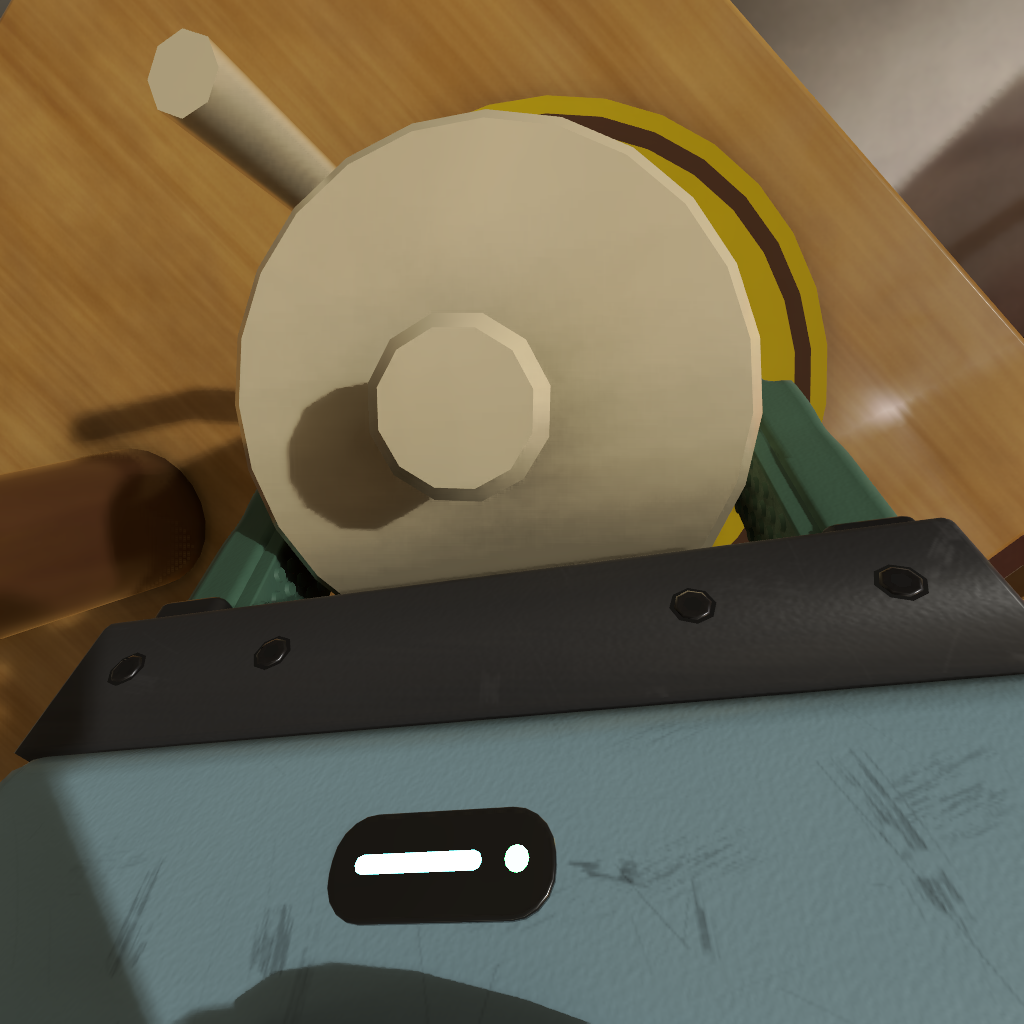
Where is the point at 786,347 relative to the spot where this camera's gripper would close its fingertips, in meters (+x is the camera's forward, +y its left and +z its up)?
(0.080, -0.113, 0.039)

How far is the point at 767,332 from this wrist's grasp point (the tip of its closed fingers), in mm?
140

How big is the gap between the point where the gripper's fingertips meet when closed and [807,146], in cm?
21.4

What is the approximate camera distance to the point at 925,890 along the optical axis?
0.121ft

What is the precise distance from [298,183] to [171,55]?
0.099 feet

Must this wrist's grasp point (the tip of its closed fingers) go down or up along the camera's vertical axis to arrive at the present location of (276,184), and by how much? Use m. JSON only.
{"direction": "up", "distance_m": 0.045}

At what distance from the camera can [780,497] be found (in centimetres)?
8.7

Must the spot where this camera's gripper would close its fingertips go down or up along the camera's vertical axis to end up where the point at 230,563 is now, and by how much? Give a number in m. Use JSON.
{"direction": "down", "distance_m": 0.040}

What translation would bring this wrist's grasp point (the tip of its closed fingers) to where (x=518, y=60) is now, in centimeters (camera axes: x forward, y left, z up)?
(10.5, 0.0, 18.1)

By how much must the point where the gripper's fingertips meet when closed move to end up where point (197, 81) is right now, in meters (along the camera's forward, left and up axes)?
(-0.049, 0.061, 0.049)

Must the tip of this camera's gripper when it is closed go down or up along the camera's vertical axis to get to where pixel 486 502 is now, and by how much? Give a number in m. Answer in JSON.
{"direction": "down", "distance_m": 0.029}

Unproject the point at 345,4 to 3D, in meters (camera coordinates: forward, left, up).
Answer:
(0.259, 0.079, 0.241)

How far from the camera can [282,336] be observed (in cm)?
8.9

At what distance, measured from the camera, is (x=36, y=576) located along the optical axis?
0.23 meters

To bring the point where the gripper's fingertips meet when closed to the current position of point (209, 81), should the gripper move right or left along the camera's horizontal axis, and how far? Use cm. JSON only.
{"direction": "left", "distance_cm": 5.8}

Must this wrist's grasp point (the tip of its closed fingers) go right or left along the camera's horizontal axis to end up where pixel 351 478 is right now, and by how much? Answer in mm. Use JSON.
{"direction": "left", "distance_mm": 30}

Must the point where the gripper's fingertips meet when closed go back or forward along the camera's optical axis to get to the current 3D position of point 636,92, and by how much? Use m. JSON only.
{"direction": "forward", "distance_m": 0.102}

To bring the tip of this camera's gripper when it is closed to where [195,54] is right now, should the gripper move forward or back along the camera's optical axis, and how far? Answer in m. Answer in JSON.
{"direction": "back", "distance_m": 0.049}
